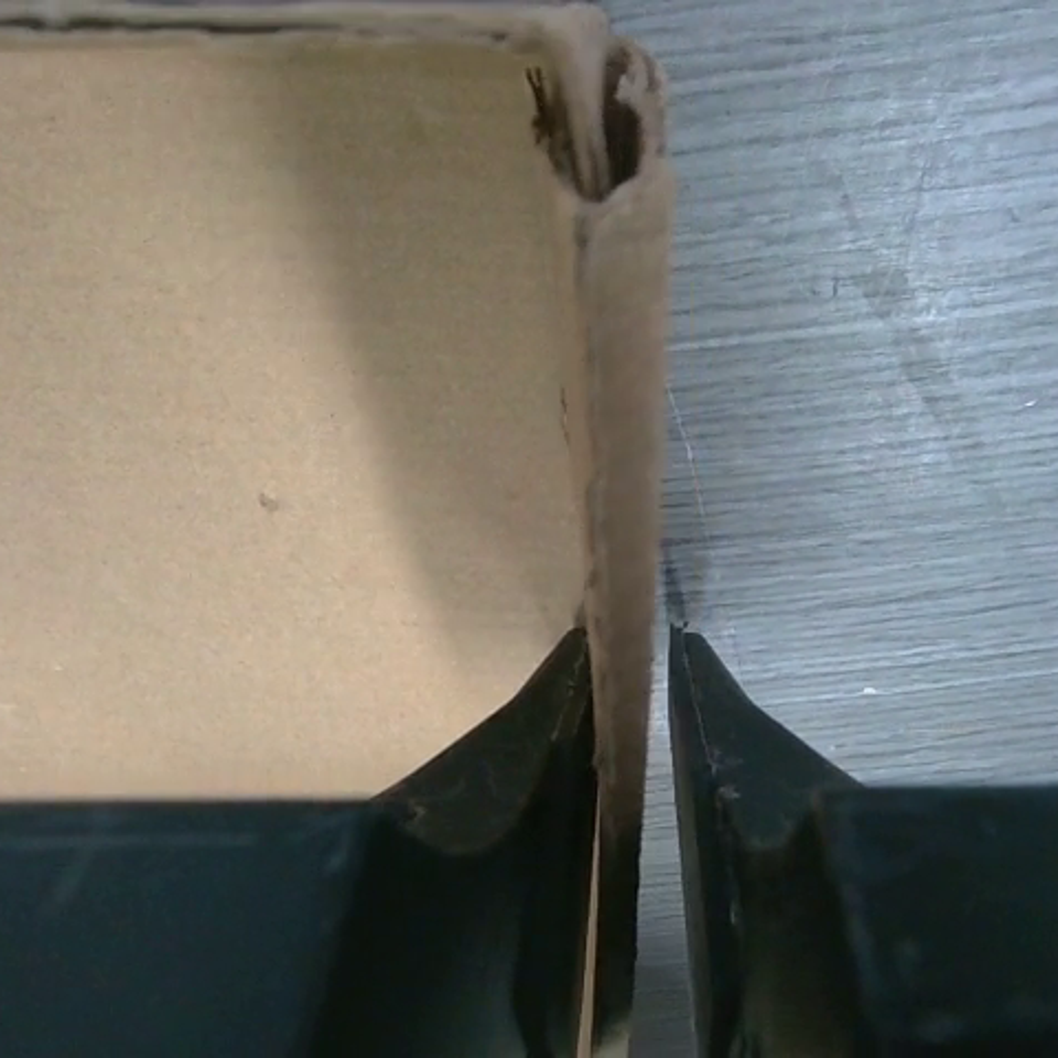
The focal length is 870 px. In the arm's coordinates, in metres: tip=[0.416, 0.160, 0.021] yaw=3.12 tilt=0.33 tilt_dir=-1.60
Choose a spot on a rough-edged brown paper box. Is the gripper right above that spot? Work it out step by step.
Rough-edged brown paper box: pixel (309, 318)
Spot straight below the gripper: (630, 625)
Error right in the image ≈ -0.044 m
Error up in the image ≈ 0.057 m
Image right, in the arm's axes = (cos(yaw), sin(yaw)) = (cos(3.12), sin(3.12)) = (-1.000, 0.022)
Image up, in the arm's axes = (-sin(yaw), cos(yaw)) = (-0.022, -1.000)
Move = error right * image right + error up * image up = -0.044 * (-1.000, 0.022) + 0.057 * (-0.022, -1.000) = (0.043, -0.058) m
Goal = tip + move = (0.416, 0.160) + (0.043, -0.058) = (0.459, 0.102) m
Distance to move = sqrt(0.043^2 + (-0.058)^2) = 0.072 m
Lined up (within 0.02 m)? 0.072 >= 0.02, so no
